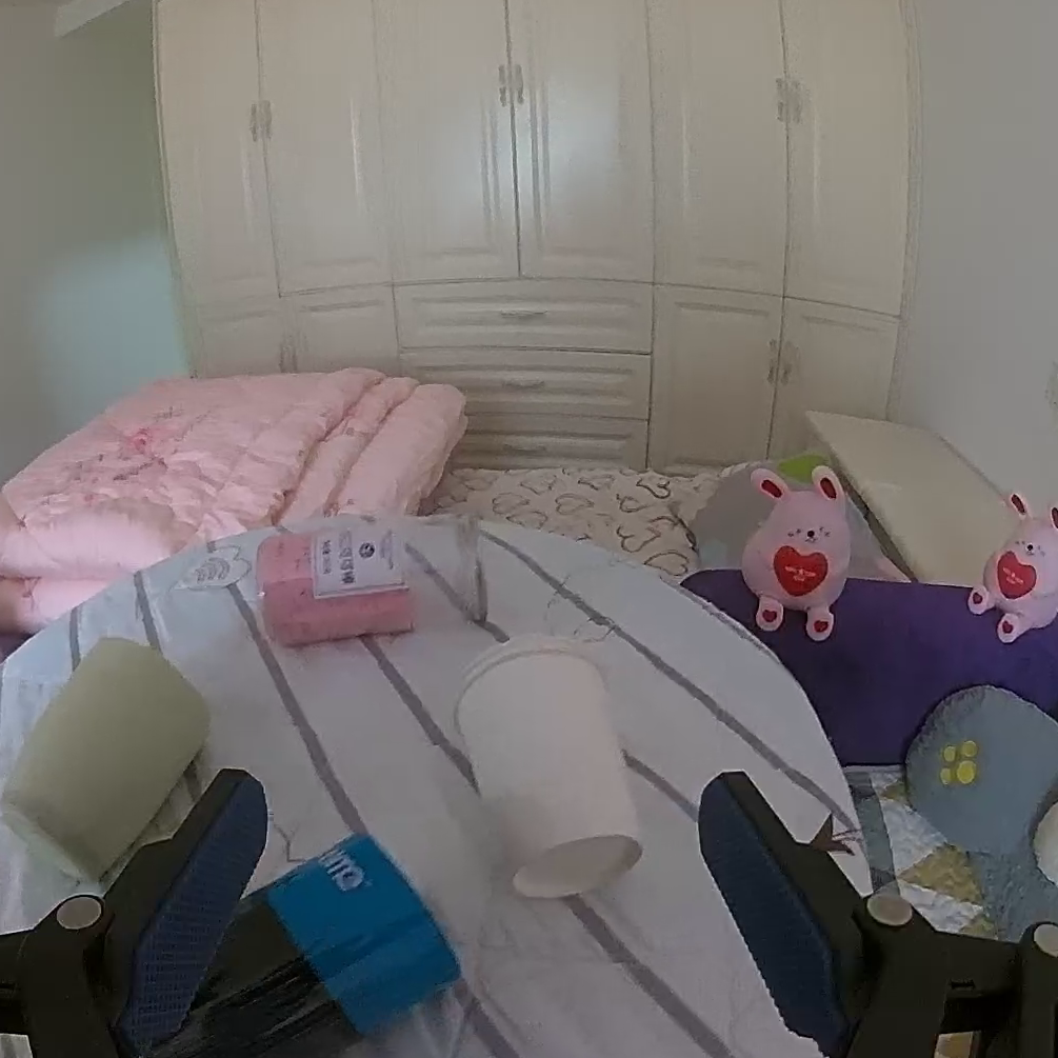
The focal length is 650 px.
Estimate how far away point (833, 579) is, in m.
0.573
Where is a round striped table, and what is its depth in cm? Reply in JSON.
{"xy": [598, 1046], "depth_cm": 18.7}
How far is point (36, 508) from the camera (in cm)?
96.5
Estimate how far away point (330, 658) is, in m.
0.374
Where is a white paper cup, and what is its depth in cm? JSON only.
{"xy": [552, 769], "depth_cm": 23.5}
